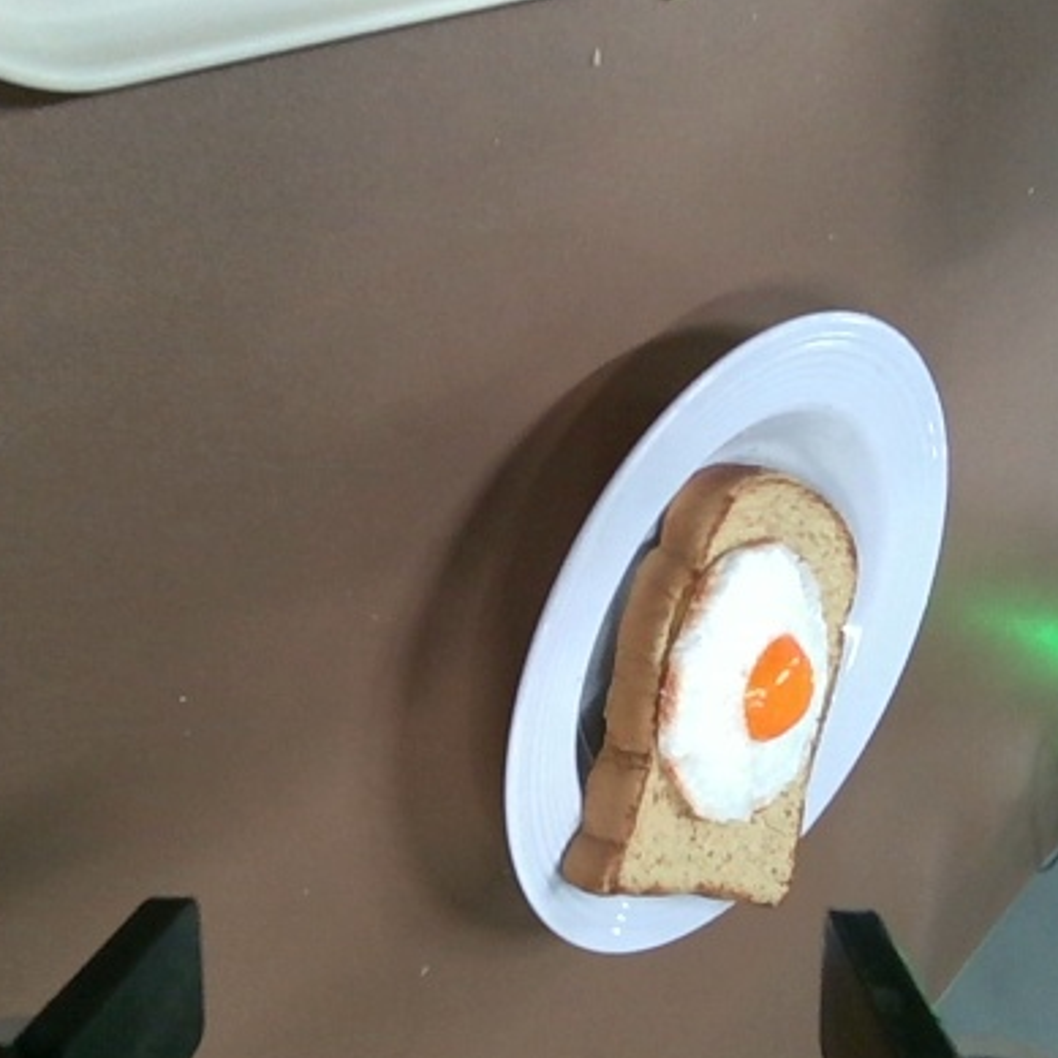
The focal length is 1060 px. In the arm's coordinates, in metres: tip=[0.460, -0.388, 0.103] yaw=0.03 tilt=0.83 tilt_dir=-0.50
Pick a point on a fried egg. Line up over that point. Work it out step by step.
Fried egg: pixel (749, 656)
Spot straight below the gripper: (192, 684)
Offset right in the image ~ 0.150 m
Offset up in the image ~ -0.041 m (as if seen from straight overhead; perspective puts the point's pixel above the landing spot)
Image right, in the arm's axes = (cos(yaw), sin(yaw)) = (cos(0.03), sin(0.03)) = (1.000, 0.030)
Image up, in the arm's axes = (-sin(yaw), cos(yaw)) = (-0.030, 1.000)
Move = offset right * image right + offset up * image up = 0.150 * (1.000, 0.030) + (-0.041) * (-0.030, 1.000) = (0.151, -0.037) m
Goal = tip + move = (0.460, -0.388) + (0.151, -0.037) = (0.611, -0.425) m
Length of the move = sqrt(0.151**2 + (-0.037)**2) = 0.155 m
Lined up to begin with (within 0.02 m)? 0.155 >= 0.02, so no
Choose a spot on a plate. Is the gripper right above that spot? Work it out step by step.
Plate: pixel (828, 398)
Spot straight below the gripper: (192, 684)
Offset right in the image ~ 0.196 m
Offset up in the image ~ 0.027 m
Image right, in the arm's axes = (cos(yaw), sin(yaw)) = (cos(0.03), sin(0.03)) = (1.000, 0.030)
Image up, in the arm's axes = (-sin(yaw), cos(yaw)) = (-0.030, 1.000)
Move = offset right * image right + offset up * image up = 0.196 * (1.000, 0.030) + 0.027 * (-0.030, 1.000) = (0.195, 0.033) m
Goal = tip + move = (0.460, -0.388) + (0.195, 0.033) = (0.655, -0.355) m
Length of the move = sqrt(0.195**2 + 0.033**2) = 0.198 m
Lined up (within 0.02 m)? 0.198 >= 0.02, so no
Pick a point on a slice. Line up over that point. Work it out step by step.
Slice: pixel (640, 841)
Spot straight below the gripper: (192, 684)
Offset right in the image ~ 0.101 m
Offset up in the image ~ -0.081 m
Image right, in the arm's axes = (cos(yaw), sin(yaw)) = (cos(0.03), sin(0.03)) = (1.000, 0.030)
Image up, in the arm's axes = (-sin(yaw), cos(yaw)) = (-0.030, 1.000)
Move = offset right * image right + offset up * image up = 0.101 * (1.000, 0.030) + (-0.081) * (-0.030, 1.000) = (0.103, -0.078) m
Goal = tip + move = (0.460, -0.388) + (0.103, -0.078) = (0.563, -0.466) m
Length of the move = sqrt(0.103**2 + (-0.078)**2) = 0.129 m
Lined up to begin with (within 0.02 m)? 0.129 >= 0.02, so no
